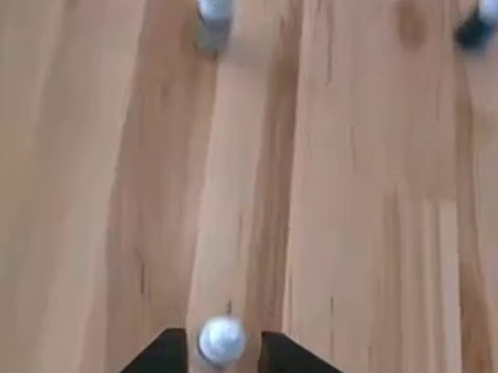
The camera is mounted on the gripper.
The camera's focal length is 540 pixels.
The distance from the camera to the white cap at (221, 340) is 0.204 m.
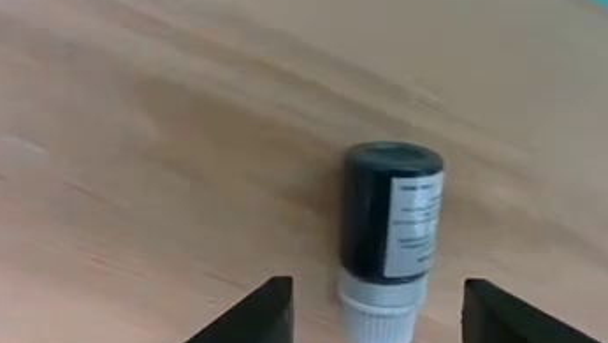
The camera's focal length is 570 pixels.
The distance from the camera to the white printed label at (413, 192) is 0.102 m.
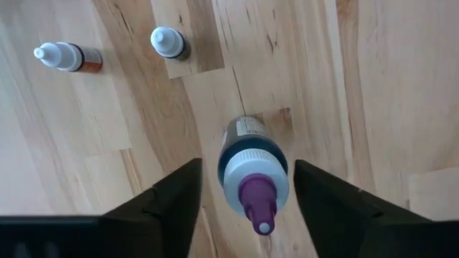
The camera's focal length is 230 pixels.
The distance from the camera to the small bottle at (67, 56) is 0.145 m.
